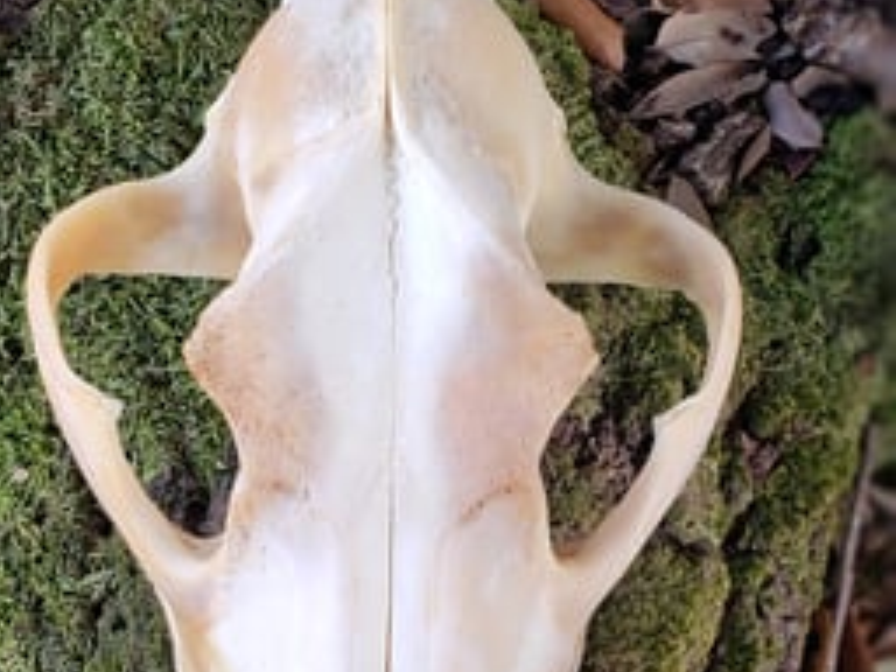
(1) How far off is the fallen leaf at [698, 89] from whoever took this picture in centimetres? Roughly is fine.
Solution: 66 centimetres
(2) How far off is the twig at [834, 638] from whoever took this picture in centimetres? Roughly is fine.
Solution: 65 centimetres
(3) How far off is the tan stained bone at [386, 498] from whoever took this picture in centimetres? Roughly is fine.
Solution: 53 centimetres
(4) How far off is pixel [799, 474] from whoever took this picture in centimetres? Roughly is fine.
Solution: 65 centimetres
